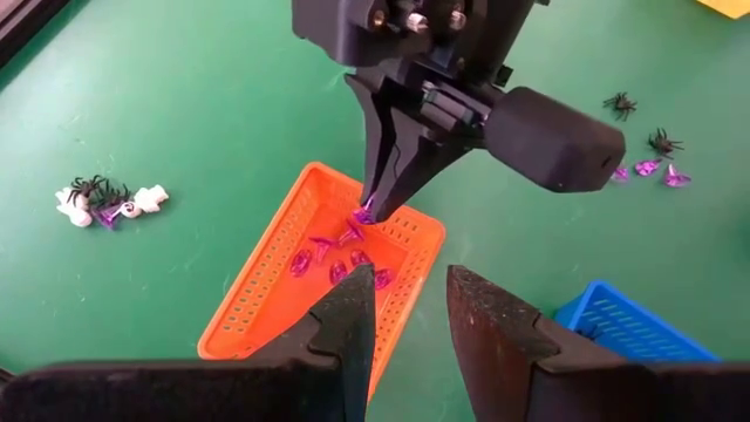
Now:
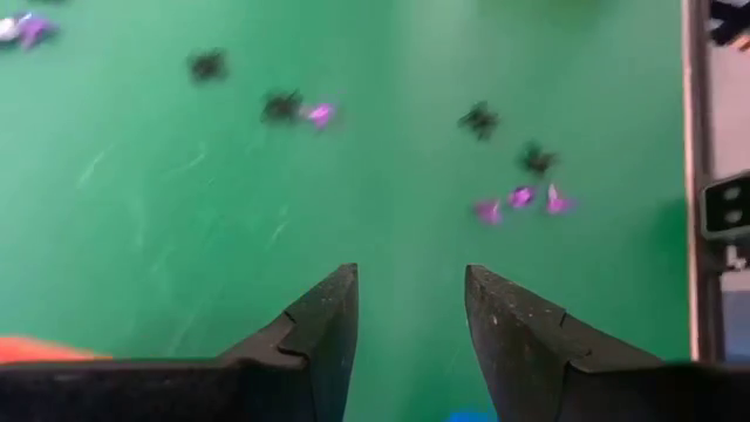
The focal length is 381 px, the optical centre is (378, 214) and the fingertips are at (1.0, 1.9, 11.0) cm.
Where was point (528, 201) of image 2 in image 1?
[650, 172]
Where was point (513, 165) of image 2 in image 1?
[641, 144]
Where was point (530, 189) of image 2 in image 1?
[653, 164]
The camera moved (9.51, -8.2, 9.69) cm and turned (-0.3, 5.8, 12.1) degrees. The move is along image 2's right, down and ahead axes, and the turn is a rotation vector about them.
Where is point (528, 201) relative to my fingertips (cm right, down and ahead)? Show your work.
Match in image 1: (650, 172)
Lens distortion: small
Corrected for the turn = (650, 172) rotated by (0.3, -5.8, -12.1) degrees = (582, 124)
Parallax in y = 124 − 201 = -77 px
Pixels from centre = 124 − 214 = -90 px
Depth = (focal length × move down − pixels from centre × move ahead) / parallax = (381 × (-8.2) − (-90) × 9.69) / (-77) = (-3124.2 − (-872.1)) / (-77) = -2252.1 / (-77) = 29.2 cm
Right of the camera = (x − centre x) × depth / focal length = (528 − 378) × 29.2 / 381 = 11.5 cm
Down from the camera = (y − centre y) × depth / focal length = (201 − 214) × 29.2 / 381 = -1.0 cm
From the fingertips = (right, down, depth) − fingertips = (11.5, -1.0, 29.2) − (1.0, 1.9, 11.0) = (10.5, -2.9, 18.2) cm
Between the fingers? no
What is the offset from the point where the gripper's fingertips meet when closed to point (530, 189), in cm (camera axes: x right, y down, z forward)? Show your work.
Match in image 1: (653, 164)
Lens distortion: small
Corrected for the turn = (653, 164) rotated by (0.3, -5.8, -12.1) degrees = (583, 116)
Parallax in y = 116 − 189 = -73 px
Pixels from centre = 116 − 214 = -98 px
Depth = (focal length × move down − pixels from centre × move ahead) / parallax = (381 × (-8.2) − (-98) × 9.69) / (-73) = (-3124.2 − (-949.62)) / (-73) = -2174.58 / (-73) = 29.8 cm
Right of the camera = (x − centre x) × depth / focal length = (530 − 378) × 29.8 / 381 = 11.9 cm
Down from the camera = (y − centre y) × depth / focal length = (189 − 214) × 29.8 / 381 = -2.0 cm
From the fingertips = (right, down, depth) − fingertips = (11.9, -2.0, 29.8) − (1.0, 1.9, 11.0) = (10.9, -3.9, 18.8) cm
Between the fingers? no
